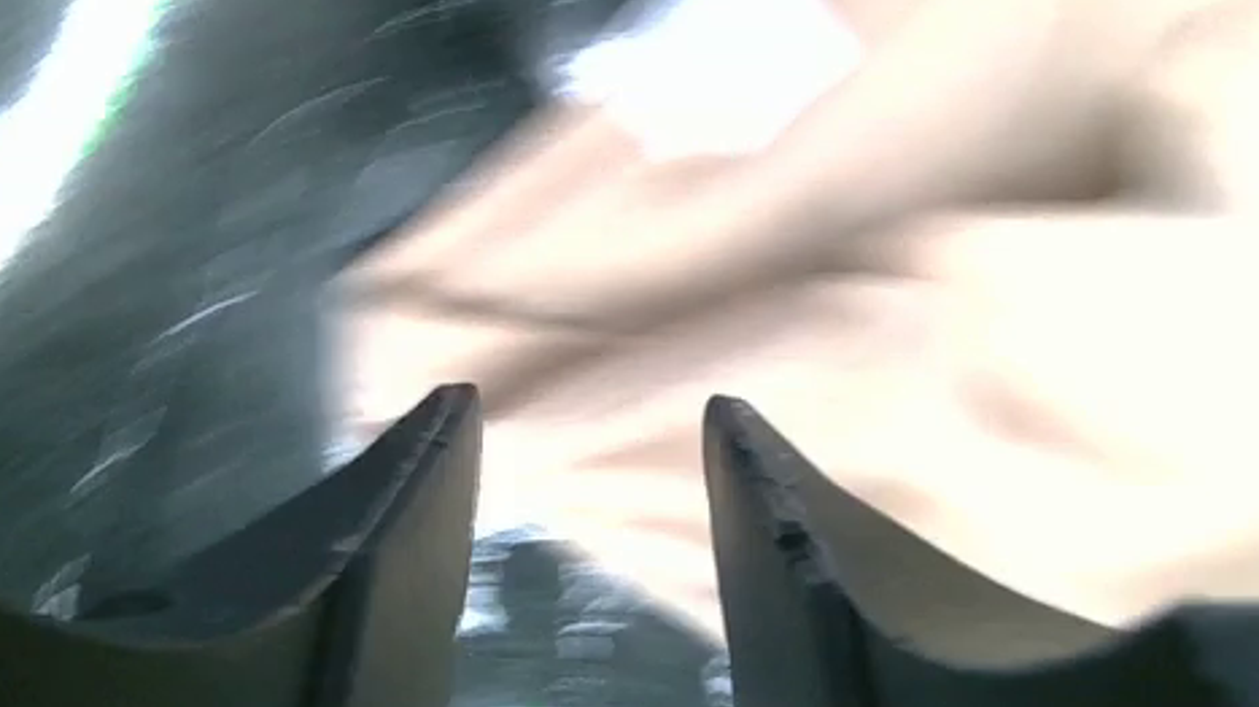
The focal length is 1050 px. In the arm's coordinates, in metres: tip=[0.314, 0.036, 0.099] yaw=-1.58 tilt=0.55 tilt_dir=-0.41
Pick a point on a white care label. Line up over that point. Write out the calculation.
White care label: pixel (729, 47)
Going straight down, the gripper lands at: (502, 226)
Offset right in the image ≈ 0.050 m
Offset up in the image ≈ 0.038 m
Image right, in the arm's axes = (cos(yaw), sin(yaw)) = (cos(-1.58), sin(-1.58)) = (-0.009, -1.000)
Image up, in the arm's axes = (-sin(yaw), cos(yaw)) = (1.000, -0.009)
Move = offset right × image right + offset up × image up = 0.050 × (-0.009, -1.000) + 0.038 × (1.000, -0.009) = (0.038, -0.050) m
New position = tip + move = (0.314, 0.036) + (0.038, -0.050) = (0.352, -0.014) m
Length of the move = √(0.038² + (-0.050)²) = 0.063 m
Lined up already (within 0.02 m)? 0.063 ≥ 0.02, so no
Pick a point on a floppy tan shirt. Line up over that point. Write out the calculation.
Floppy tan shirt: pixel (1090, 281)
Going straight down, the gripper lands at: (502, 226)
Offset right in the image ≈ 0.150 m
Offset up in the image ≈ -0.023 m
Image right, in the arm's axes = (cos(yaw), sin(yaw)) = (cos(-1.58), sin(-1.58)) = (-0.009, -1.000)
Image up, in the arm's axes = (-sin(yaw), cos(yaw)) = (1.000, -0.009)
Move = offset right × image right + offset up × image up = 0.150 × (-0.009, -1.000) + (-0.023) × (1.000, -0.009) = (-0.024, -0.150) m
New position = tip + move = (0.314, 0.036) + (-0.024, -0.150) = (0.290, -0.114) m
Length of the move = √((-0.024)² + (-0.150)²) = 0.152 m
Lined up already (within 0.02 m)? 0.152 ≥ 0.02, so no
